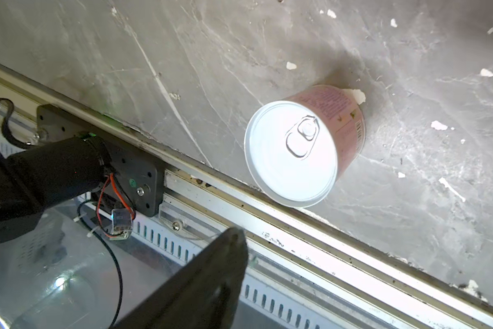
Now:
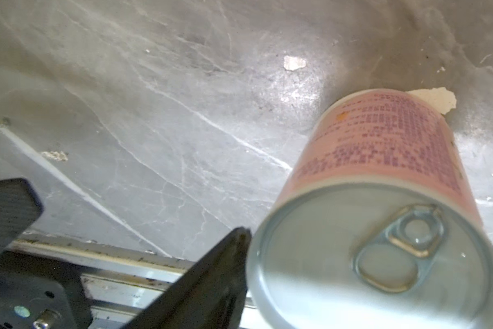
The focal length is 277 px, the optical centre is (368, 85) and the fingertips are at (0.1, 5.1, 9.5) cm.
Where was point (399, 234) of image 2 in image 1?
[303, 129]
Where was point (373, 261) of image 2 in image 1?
[292, 142]
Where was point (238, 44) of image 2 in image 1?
[268, 53]
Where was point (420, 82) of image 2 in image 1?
[348, 85]
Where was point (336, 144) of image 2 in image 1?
[294, 97]
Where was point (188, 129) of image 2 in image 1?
[238, 92]
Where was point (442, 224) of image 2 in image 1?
[317, 126]
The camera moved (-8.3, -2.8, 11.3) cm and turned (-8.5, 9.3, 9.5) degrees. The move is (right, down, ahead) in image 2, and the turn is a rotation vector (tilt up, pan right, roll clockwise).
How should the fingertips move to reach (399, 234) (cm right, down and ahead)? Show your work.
Match in image 1: (303, 129)
Lens distortion: small
Without the rotation = (303, 129) rotated by (8.5, -9.3, -9.5) degrees = (260, 103)
Shift in x = 260 - 399 = -139 px
Pixels from centre = 260 - 368 = -108 px
Depth = (focal length * move right - pixels from centre * move ahead) / shift = (277 * (-8.3) - (-108) * 11.3) / (-139) = (-2299.1 - (-1220.4)) / (-139) = -1078.7 / (-139) = 7.8 cm
Right of the camera ≈ 0.9 cm
Down from the camera ≈ 3.9 cm
Offset = (right, down, depth) - fingertips = (0.9, 3.9, 7.8) - (0.1, 5.1, 9.5) = (0.8, -1.2, -1.7) cm
Would closing now pinch that exact spot? no
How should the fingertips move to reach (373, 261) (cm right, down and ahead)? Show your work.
Match in image 1: (292, 142)
Lens distortion: small
Without the rotation = (292, 142) rotated by (8.5, -9.3, -9.5) degrees = (251, 118)
Shift in y = 118 - 261 = -143 px
Pixels from centre = 118 - 85 = 33 px
Depth = (focal length * move down - pixels from centre * move ahead) / shift = (277 * (-2.8) - 33 * 11.3) / (-143) = (-775.6 - 372.9) / (-143) = -1148.5 / (-143) = 8.0 cm
Right of the camera ≈ 0.1 cm
Down from the camera ≈ 4.8 cm
Offset = (right, down, depth) - fingertips = (0.1, 4.8, 8.0) - (0.1, 5.1, 9.5) = (0.0, -0.3, -1.5) cm
Would closing now pinch that exact spot? yes
